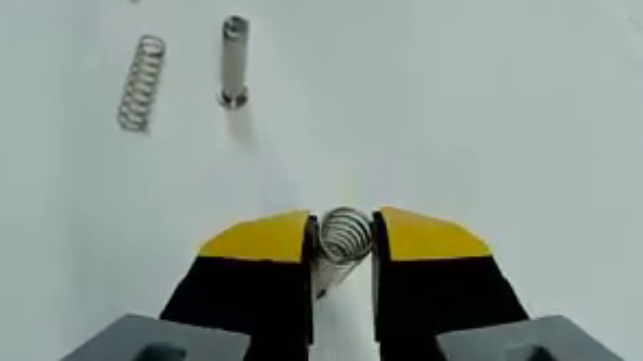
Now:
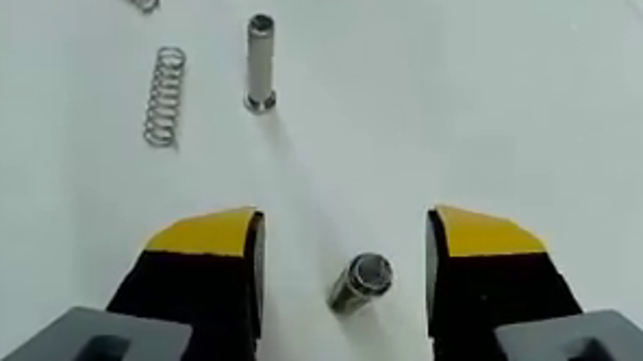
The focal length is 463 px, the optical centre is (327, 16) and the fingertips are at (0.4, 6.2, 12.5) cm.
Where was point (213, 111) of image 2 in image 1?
[187, 102]
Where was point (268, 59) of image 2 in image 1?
[241, 58]
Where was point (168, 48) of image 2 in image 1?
[150, 37]
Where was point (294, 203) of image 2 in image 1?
[255, 198]
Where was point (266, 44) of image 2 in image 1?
[239, 45]
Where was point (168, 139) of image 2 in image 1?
[140, 124]
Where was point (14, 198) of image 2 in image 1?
out of view
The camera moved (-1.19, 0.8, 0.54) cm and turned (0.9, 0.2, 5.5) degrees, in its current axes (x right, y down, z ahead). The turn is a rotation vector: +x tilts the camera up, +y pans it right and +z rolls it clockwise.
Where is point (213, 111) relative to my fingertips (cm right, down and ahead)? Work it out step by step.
Match in image 1: (187, 102)
Lens distortion: too large to triangulate
Depth by eye: about 22.4 cm
Right of the camera: about -5.7 cm
Down from the camera: about 4.8 cm
Offset = (right, down, depth) - fingertips = (-5.7, 4.8, 22.4) - (0.4, 6.2, 12.5) = (-6.1, -1.4, 9.9) cm
Would closing now pinch that exact spot? no
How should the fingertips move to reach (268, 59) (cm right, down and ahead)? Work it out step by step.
Match in image 1: (241, 58)
Lens distortion: small
Without the rotation = (241, 58) rotated by (-0.9, -0.2, -5.5) degrees = (244, 74)
Shift in x = 244 - 268 = -24 px
Pixels from centre = 244 - 327 = -83 px
Depth = (focal length * move right - pixels from centre * move ahead) / shift = (463 * (-1.19) - (-83) * 0.54) / (-24) = (-550.97 - (-44.82)) / (-24) = -506.15 / (-24) = 21.1 cm
Right of the camera = (x - centre x) * depth / focal length = (268 - 327) * 21.1 / 463 = -2.7 cm
Down from the camera = (y - centre y) * depth / focal length = (59 - 16) * 21.1 / 463 = 2.0 cm
Offset = (right, down, depth) - fingertips = (-2.7, 2.0, 21.1) - (0.4, 6.2, 12.5) = (-3.1, -4.2, 8.6) cm
Would closing now pinch that exact spot? no
